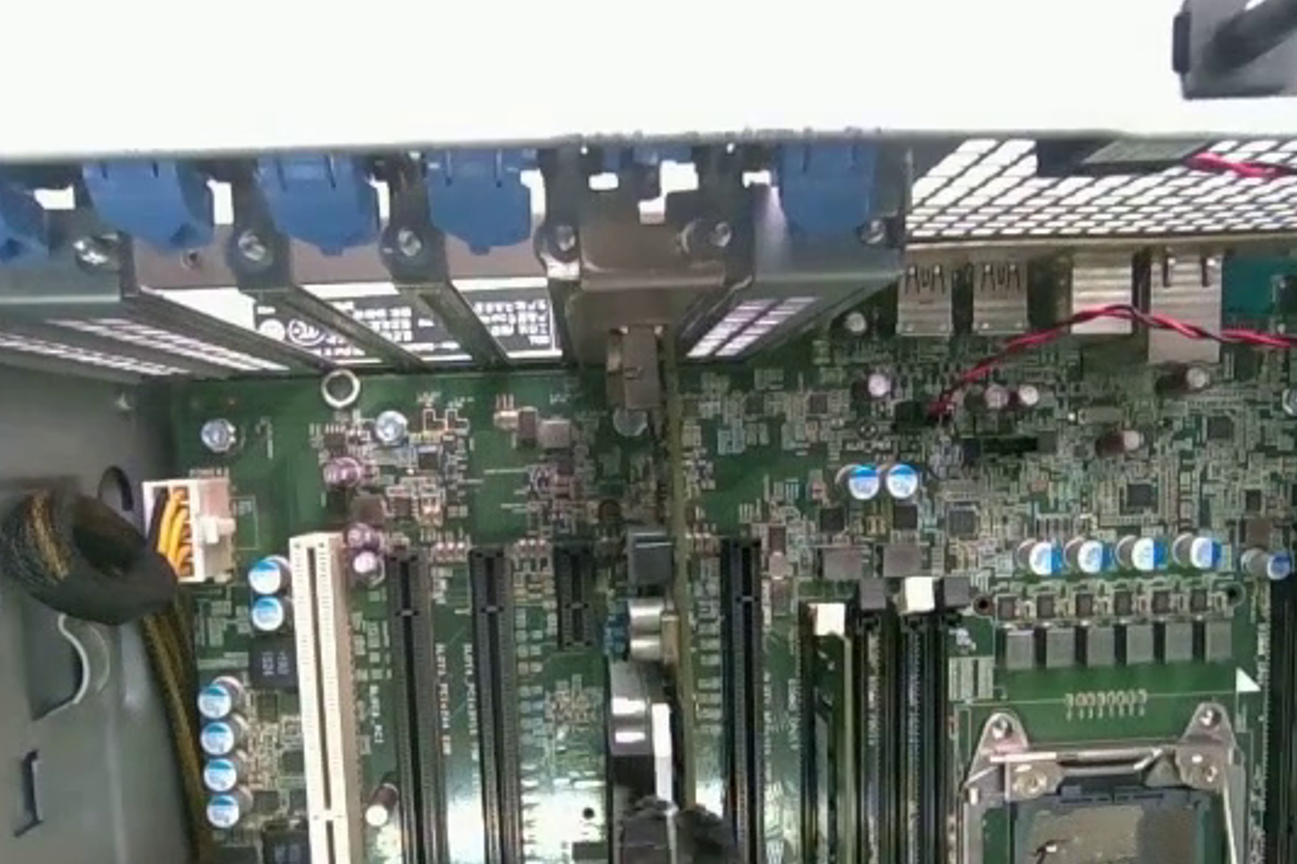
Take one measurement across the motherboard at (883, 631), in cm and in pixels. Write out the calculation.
Physical size ≈ 27.5 cm
Opposite edges: (193, 599), (1270, 649)
Size in pixels = √((1270 - 193)² + (649 - 599)²) = 1078 px
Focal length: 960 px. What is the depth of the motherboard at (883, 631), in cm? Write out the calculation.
Distance = focal length × physical size / size in pixels = 960 × 27.5 / 1078 = 24.5 cm
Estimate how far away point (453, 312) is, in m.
0.155
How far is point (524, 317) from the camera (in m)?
0.163
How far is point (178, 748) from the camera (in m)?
0.234
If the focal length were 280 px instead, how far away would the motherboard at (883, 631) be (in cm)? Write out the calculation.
Distance = focal length × physical size / size in pixels = 280 × 27.5 / 1078 = 7.1 cm
